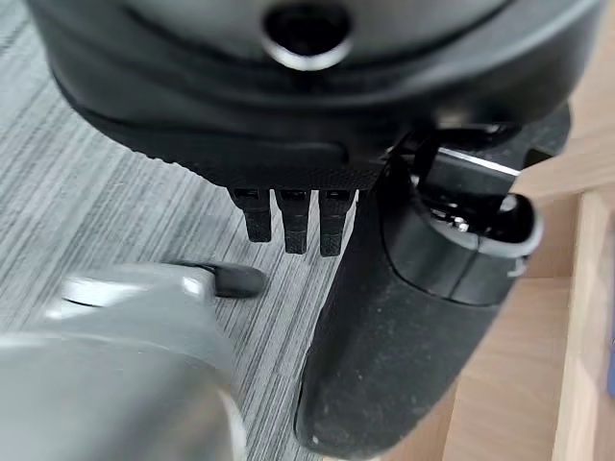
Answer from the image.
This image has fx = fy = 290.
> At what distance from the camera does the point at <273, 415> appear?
24.0 inches.
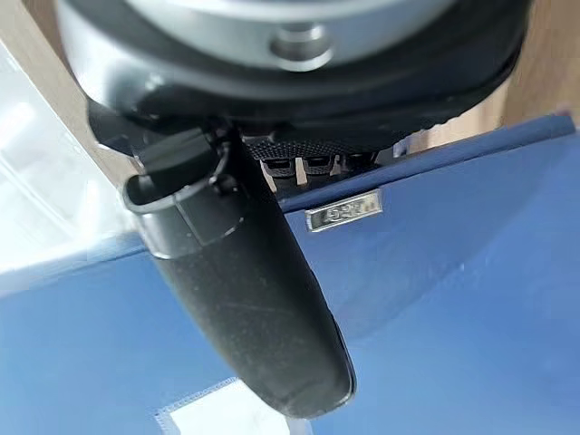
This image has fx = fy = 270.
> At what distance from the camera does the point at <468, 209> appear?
4.8 inches.
